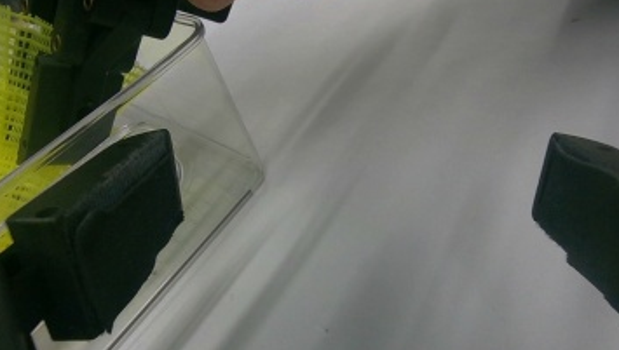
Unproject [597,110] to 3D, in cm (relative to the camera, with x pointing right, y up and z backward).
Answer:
(12.9, 2.9, -16.1)

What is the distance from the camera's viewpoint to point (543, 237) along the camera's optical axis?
0.435ft

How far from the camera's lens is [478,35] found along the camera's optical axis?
0.211m

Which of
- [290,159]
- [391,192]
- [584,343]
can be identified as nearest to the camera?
[584,343]

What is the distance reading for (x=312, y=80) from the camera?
21.8cm

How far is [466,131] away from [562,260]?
6.8 cm

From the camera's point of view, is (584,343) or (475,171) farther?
(475,171)

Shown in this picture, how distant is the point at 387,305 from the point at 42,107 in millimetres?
134

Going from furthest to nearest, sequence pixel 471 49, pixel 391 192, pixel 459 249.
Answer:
pixel 471 49
pixel 391 192
pixel 459 249

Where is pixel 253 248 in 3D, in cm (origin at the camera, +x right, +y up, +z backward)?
(-2.3, -3.0, -15.7)

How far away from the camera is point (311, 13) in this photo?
0.267 meters

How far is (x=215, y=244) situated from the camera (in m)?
0.163

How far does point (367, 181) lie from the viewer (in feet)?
0.542

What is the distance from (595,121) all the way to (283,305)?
0.154 m

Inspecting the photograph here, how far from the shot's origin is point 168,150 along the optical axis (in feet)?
0.259

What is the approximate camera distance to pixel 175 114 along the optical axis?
0.405ft

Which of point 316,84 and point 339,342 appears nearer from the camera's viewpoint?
point 339,342

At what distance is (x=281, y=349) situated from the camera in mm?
130

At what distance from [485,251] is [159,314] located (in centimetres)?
12.5

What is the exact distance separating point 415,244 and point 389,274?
0.016 m

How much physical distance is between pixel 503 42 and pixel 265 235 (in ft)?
0.546

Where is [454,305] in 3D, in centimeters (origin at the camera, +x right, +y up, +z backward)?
(4.9, -4.4, -12.6)

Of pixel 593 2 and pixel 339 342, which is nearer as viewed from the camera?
pixel 339 342
